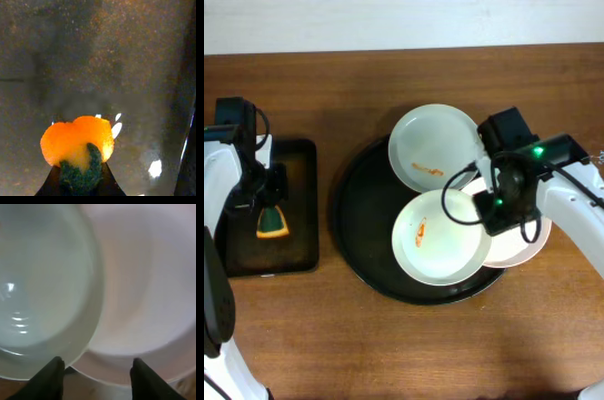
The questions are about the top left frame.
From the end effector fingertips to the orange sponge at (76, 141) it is 14mm.
